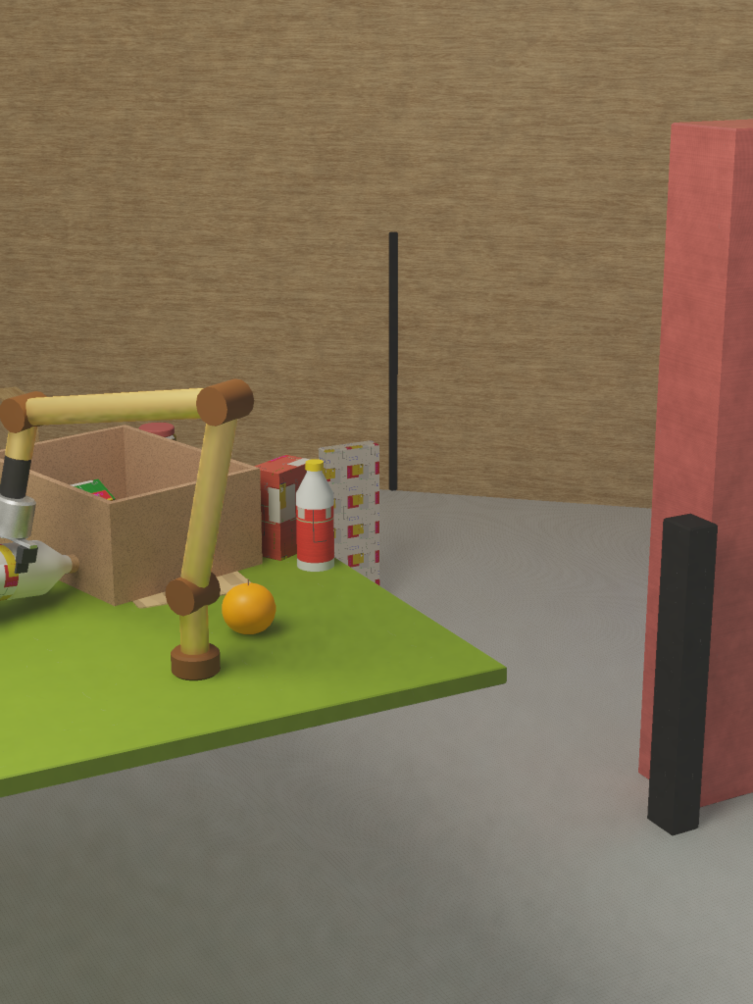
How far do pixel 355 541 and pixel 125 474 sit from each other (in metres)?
1.85

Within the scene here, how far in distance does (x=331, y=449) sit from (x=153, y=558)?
83.50 inches

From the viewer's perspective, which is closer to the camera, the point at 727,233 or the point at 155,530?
the point at 155,530

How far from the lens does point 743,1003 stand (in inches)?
118.09

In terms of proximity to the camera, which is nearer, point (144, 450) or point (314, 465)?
point (314, 465)

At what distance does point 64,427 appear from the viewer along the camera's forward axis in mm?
6422

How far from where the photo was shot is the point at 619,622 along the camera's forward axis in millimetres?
4846

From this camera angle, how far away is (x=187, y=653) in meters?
2.30

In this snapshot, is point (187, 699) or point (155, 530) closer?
point (187, 699)

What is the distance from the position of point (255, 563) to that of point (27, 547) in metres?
0.44

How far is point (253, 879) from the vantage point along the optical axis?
3.42 metres

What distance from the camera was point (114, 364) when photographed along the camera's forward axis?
6290 mm

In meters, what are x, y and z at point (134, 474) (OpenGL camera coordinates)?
(-0.446, 0.052, -2.989)

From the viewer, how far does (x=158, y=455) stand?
291.9cm

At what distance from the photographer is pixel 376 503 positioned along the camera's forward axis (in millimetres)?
4810

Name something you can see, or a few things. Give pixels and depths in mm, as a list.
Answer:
- bottle (315, 520): 2711 mm

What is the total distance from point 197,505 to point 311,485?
0.51m

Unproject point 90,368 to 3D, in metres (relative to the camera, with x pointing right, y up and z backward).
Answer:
(-1.116, 0.522, -6.319)
